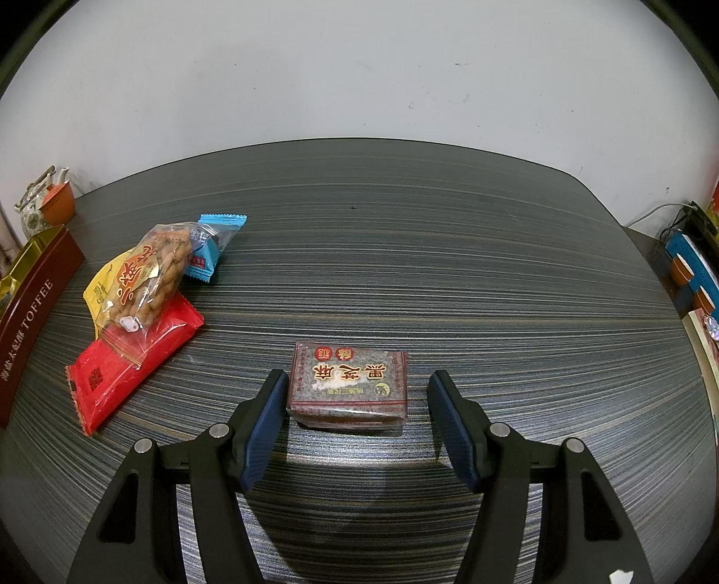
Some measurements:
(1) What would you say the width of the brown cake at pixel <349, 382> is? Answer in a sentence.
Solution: In reality, the brown cake at pixel <349, 382> is 4.6 centimetres wide.
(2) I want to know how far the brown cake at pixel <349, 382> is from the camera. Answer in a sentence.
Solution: From the viewpoint of this photo, the brown cake at pixel <349, 382> is 10.6 centimetres away.
